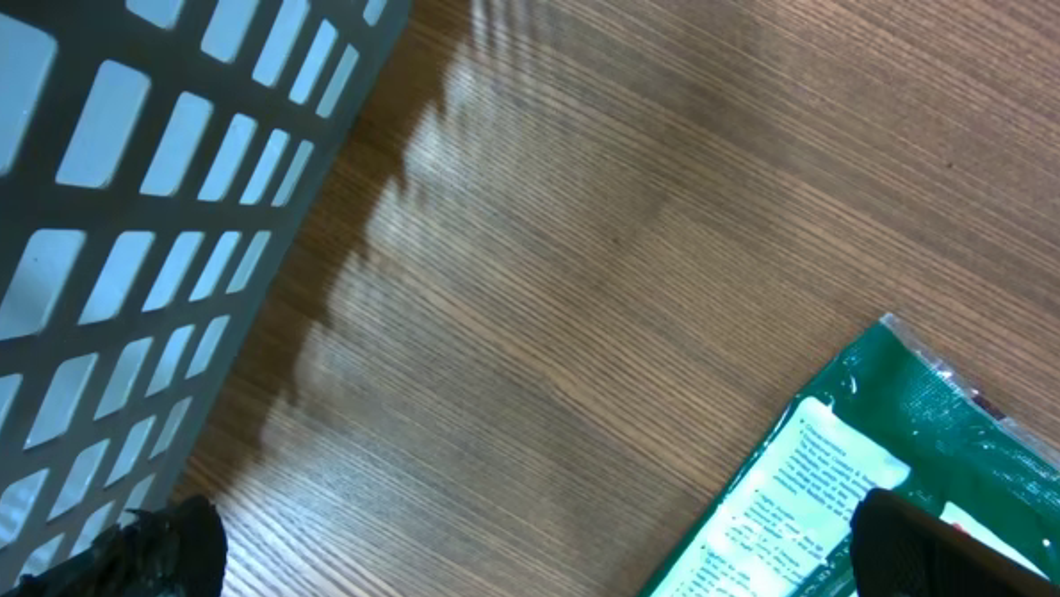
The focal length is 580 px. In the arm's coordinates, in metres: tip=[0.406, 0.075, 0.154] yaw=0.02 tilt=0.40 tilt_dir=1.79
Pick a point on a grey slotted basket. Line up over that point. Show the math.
Grey slotted basket: pixel (171, 106)
Spot straight below the gripper: (580, 373)
Gap right in the picture: about -0.097 m
Gap up in the picture: about 0.082 m
Picture right, in the arm's axes = (cos(yaw), sin(yaw)) = (cos(0.02), sin(0.02)) = (1.000, 0.020)
Picture up, in the arm's axes = (-sin(yaw), cos(yaw)) = (-0.020, 1.000)
Move = gap right * picture right + gap up * picture up = -0.097 * (1.000, 0.020) + 0.082 * (-0.020, 1.000) = (-0.099, 0.080) m
Target = tip + move = (0.406, 0.075) + (-0.099, 0.080) = (0.307, 0.155) m
Length of the move = sqrt((-0.099)^2 + 0.080^2) = 0.127 m
Already lined up (within 0.02 m)? 0.127 >= 0.02, so no
